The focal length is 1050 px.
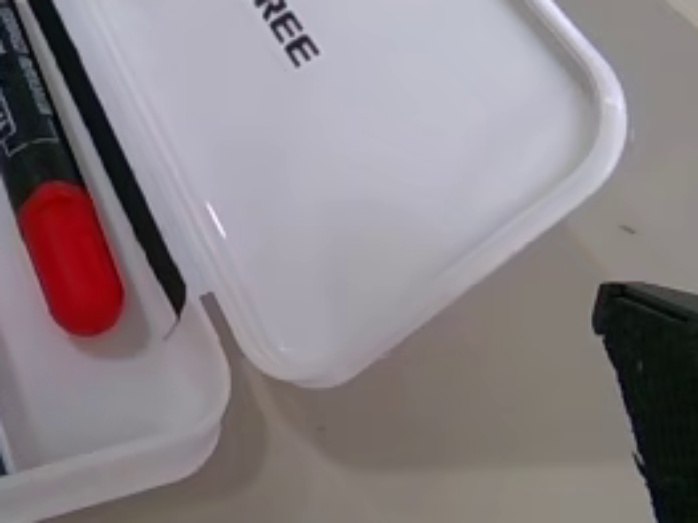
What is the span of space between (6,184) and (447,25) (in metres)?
0.104

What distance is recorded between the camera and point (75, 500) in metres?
0.202

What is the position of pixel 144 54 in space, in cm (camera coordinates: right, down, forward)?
(-5.1, -5.3, 25.7)

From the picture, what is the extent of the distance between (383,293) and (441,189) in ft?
0.077

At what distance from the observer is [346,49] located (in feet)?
0.746

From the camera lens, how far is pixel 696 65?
36.3cm

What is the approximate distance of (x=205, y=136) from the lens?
0.792 ft

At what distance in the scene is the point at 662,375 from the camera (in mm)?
97

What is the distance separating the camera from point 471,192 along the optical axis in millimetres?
206

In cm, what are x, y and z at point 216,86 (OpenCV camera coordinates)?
(-3.1, -4.2, 24.4)

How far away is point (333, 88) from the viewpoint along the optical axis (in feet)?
0.745

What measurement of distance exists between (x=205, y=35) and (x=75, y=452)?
0.104m

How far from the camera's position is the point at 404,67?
0.219 meters

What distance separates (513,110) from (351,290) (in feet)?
0.155

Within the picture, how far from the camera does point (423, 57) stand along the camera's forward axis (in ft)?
0.713

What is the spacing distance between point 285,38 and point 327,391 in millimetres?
80

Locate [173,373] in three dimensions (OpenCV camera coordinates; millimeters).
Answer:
(-38, 24, 225)

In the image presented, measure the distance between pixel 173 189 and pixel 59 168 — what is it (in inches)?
1.05
